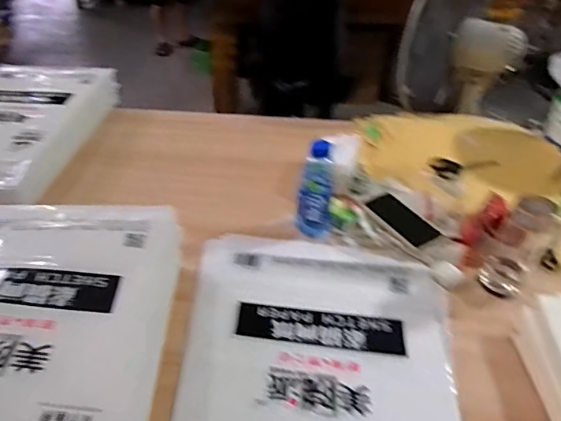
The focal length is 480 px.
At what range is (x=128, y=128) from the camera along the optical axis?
1.247 metres

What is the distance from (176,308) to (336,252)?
32.9 centimetres

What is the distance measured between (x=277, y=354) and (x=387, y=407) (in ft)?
0.569

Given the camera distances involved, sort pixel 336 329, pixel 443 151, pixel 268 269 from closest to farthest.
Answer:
1. pixel 336 329
2. pixel 268 269
3. pixel 443 151

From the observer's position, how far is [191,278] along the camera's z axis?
88.1 centimetres

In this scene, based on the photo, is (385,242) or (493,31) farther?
(493,31)

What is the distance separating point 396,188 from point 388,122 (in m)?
0.327

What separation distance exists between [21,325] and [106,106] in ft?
2.715

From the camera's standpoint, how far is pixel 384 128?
130.3 centimetres

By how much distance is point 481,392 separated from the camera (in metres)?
0.763

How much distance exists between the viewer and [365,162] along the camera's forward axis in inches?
45.84

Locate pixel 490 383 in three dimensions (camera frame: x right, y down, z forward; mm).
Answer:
(307, 258, 775)

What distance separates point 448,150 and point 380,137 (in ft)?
0.520

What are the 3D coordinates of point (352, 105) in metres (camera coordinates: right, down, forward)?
(0.277, -0.420, 1.963)

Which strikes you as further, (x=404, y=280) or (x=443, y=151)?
(x=443, y=151)

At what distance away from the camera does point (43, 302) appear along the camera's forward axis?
0.655 metres

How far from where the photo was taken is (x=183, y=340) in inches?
30.91

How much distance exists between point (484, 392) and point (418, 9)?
0.891m

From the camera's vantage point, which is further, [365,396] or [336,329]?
[336,329]

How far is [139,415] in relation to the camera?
1.941 ft

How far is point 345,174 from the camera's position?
1106mm

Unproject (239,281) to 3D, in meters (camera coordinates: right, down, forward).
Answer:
(-0.079, 0.130, 0.878)

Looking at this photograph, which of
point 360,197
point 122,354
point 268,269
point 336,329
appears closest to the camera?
point 122,354
